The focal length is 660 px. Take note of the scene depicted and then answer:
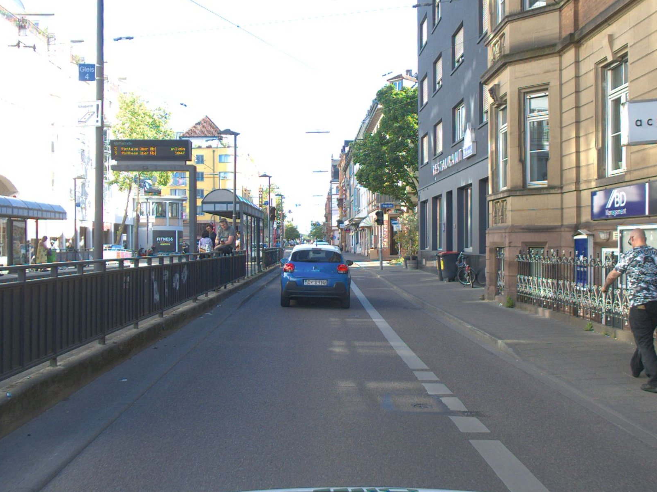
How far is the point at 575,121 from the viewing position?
14003 mm

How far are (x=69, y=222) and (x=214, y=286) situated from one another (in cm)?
4282

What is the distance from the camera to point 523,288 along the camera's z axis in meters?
14.9

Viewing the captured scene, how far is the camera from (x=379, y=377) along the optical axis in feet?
25.8

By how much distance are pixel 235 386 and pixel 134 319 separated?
7.81ft

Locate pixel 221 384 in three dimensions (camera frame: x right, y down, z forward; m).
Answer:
(-1.19, 1.46, 7.36)

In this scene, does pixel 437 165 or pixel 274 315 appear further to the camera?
pixel 437 165

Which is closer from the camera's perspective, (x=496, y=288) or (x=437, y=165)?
(x=496, y=288)

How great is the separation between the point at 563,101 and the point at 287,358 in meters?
9.26

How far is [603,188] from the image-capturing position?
12.9 m

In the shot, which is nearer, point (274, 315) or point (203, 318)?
point (203, 318)

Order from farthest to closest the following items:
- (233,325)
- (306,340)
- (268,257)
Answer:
(268,257) > (233,325) > (306,340)

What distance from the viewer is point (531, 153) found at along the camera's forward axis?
17.8 m

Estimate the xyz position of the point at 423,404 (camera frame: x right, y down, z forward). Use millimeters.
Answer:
(970, 1542, 6762)

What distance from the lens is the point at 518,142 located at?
50.2 feet

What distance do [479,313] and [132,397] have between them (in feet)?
29.2

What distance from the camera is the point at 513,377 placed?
8123 millimetres

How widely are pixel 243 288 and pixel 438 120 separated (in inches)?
586

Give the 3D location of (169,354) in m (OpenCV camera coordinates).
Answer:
(-2.12, 1.38, 8.87)

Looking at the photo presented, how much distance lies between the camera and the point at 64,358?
643 centimetres

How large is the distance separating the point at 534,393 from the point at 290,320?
21.0ft

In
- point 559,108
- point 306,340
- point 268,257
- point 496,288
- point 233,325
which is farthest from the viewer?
point 268,257

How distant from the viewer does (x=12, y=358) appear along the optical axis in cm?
537
